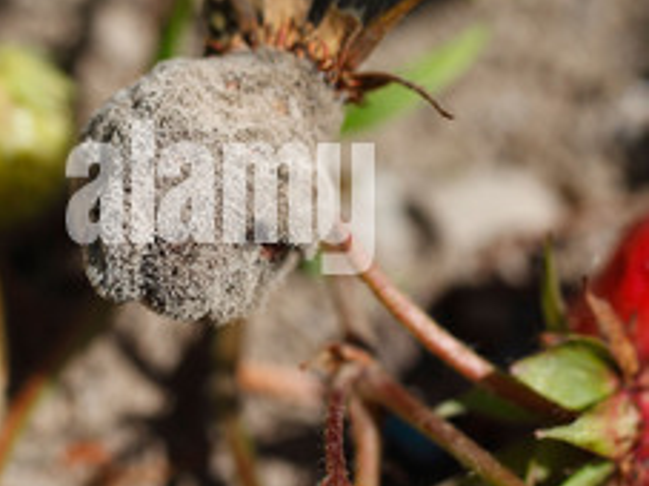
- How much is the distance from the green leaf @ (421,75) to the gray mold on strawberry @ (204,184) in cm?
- Approx. 4.5 cm
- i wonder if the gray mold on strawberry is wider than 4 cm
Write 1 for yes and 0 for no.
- 0
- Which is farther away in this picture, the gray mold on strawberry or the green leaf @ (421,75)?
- The green leaf
